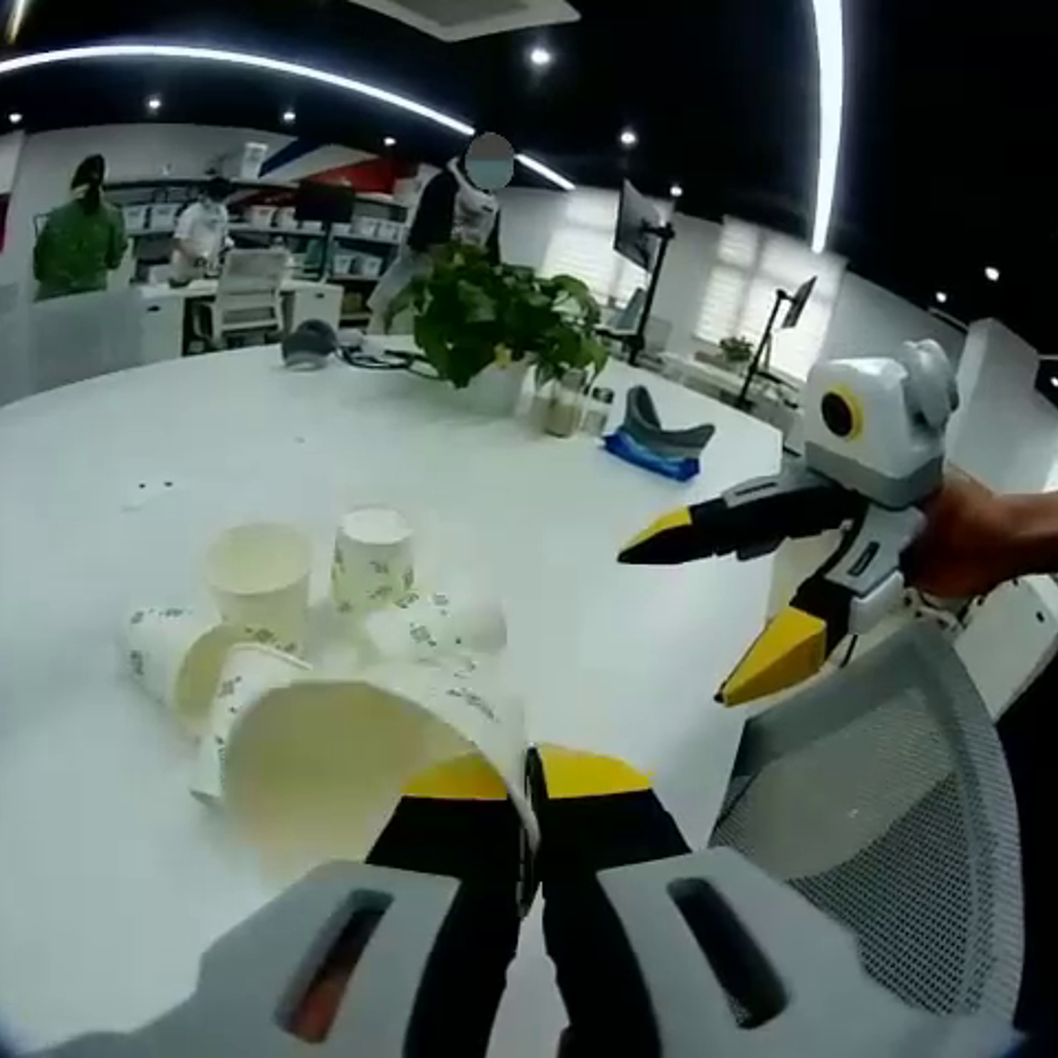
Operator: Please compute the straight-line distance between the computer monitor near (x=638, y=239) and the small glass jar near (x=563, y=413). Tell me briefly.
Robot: It's about 65.4 in.
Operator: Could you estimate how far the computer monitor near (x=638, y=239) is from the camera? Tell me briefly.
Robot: 74.2 in, roughly.
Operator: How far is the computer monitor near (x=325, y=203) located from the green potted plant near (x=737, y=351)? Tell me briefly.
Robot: Estimated: 154.9 in.
